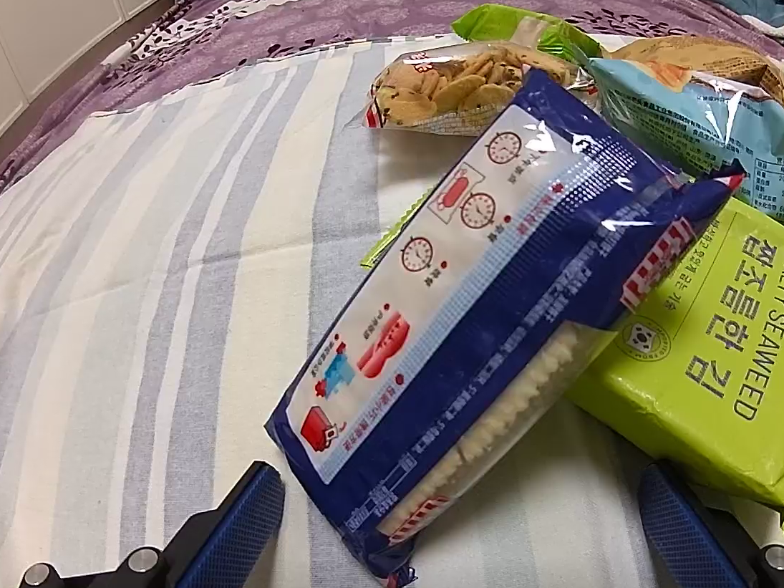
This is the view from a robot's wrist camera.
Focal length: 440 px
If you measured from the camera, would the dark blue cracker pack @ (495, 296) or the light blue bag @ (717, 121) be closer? the dark blue cracker pack
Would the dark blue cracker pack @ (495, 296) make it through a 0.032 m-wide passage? no
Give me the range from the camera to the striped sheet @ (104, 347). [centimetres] 13.9 cm
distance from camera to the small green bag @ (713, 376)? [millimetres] 83 mm
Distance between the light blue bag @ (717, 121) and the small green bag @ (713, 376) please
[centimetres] 8.3 cm
